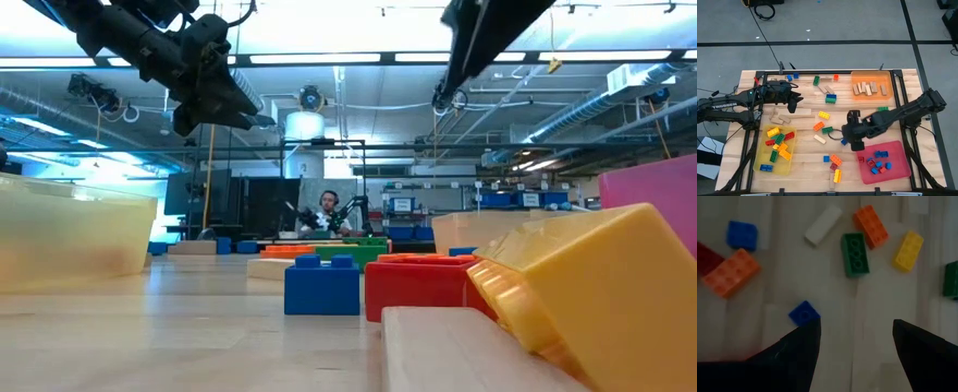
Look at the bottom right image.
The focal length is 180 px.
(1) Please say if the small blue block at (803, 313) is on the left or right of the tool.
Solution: Hmm, left.
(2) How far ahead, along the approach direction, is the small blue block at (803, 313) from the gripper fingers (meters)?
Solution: About 0.121 meters along the axis.
